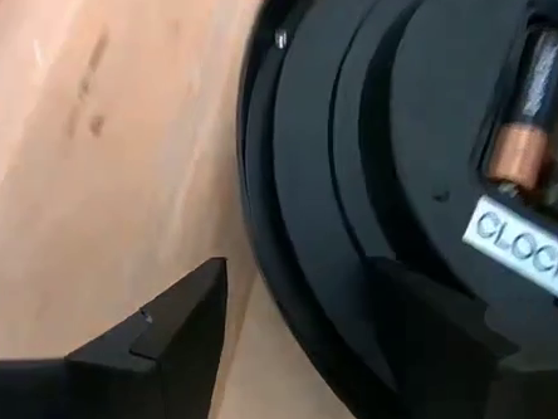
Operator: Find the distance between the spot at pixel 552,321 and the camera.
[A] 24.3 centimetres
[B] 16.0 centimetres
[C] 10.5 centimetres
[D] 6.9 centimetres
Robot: C
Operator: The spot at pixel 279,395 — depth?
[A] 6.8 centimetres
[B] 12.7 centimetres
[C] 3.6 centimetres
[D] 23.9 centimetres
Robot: B
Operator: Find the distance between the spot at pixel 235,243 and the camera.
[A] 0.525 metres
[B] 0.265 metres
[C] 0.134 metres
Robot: C
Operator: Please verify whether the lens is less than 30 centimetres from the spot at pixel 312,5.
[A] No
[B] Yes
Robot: B
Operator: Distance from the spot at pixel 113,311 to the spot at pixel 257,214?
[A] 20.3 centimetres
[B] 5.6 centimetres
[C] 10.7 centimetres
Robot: B
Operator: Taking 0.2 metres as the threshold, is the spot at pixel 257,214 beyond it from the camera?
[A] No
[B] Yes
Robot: A
